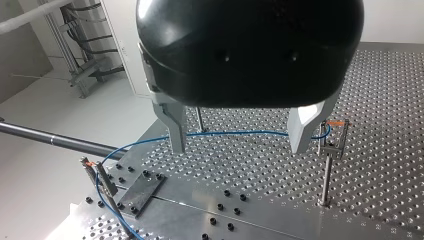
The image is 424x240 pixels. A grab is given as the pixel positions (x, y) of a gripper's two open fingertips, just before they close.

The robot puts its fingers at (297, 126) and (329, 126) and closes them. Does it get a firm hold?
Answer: No

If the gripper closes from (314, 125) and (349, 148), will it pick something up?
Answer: Yes

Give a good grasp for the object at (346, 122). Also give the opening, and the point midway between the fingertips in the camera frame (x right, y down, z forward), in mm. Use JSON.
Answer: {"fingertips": [[313, 140], [350, 130]], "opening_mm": 57, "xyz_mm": [164, 12, 424]}

